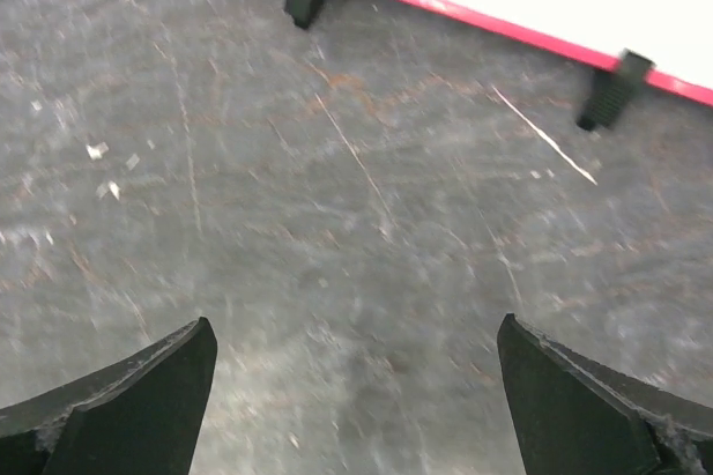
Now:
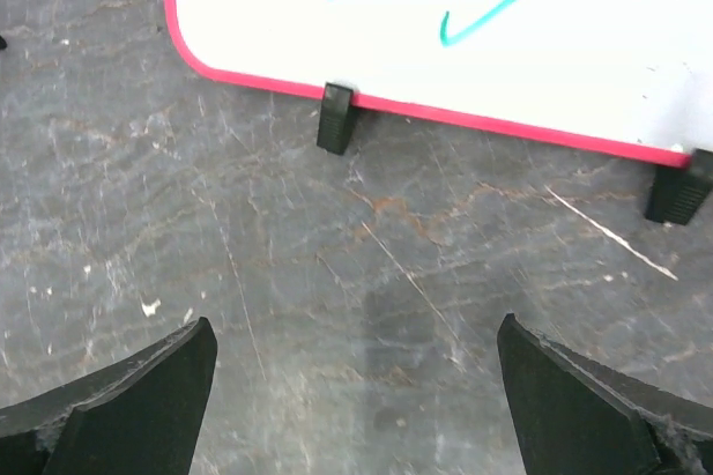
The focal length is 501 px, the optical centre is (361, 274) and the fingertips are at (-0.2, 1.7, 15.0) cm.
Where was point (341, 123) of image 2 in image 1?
out of view
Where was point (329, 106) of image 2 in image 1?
out of view
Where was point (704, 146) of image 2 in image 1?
[634, 49]
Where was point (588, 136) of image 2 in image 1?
[539, 33]
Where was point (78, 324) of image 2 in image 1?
[19, 157]
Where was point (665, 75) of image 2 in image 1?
out of view
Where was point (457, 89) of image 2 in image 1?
out of view
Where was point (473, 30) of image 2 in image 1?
out of view
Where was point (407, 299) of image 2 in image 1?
[346, 170]
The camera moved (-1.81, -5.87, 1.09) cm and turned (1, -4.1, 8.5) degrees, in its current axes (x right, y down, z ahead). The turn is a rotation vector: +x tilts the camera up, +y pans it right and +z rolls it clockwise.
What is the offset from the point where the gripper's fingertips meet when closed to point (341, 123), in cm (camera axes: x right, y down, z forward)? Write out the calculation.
Match in image 1: out of view, so can't triangulate
Estimated depth ≈ 23.1 cm
Right of the camera = (x − centre x) × depth / focal length = (341 − 361) × 23.1 / 501 = -0.9 cm
Down from the camera = (y − centre y) × depth / focal length = (123 − 274) × 23.1 / 501 = -7.0 cm
From the fingertips = (right, down, depth) − fingertips = (-0.9, -7.0, 23.1) − (-0.2, 1.7, 15.0) = (-0.7, -8.7, 8.1) cm
Would closing now pinch that exact spot? no
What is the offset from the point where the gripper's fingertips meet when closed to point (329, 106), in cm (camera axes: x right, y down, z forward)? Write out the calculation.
Match in image 1: out of view, so can't triangulate
Estimated depth ≈ 22.8 cm
Right of the camera = (x − centre x) × depth / focal length = (329 − 361) × 22.8 / 501 = -1.5 cm
Down from the camera = (y − centre y) × depth / focal length = (106 − 274) × 22.8 / 501 = -7.6 cm
From the fingertips = (right, down, depth) − fingertips = (-1.5, -7.6, 22.8) − (-0.2, 1.7, 15.0) = (-1.3, -9.3, 7.8) cm
Would closing now pinch that exact spot? no
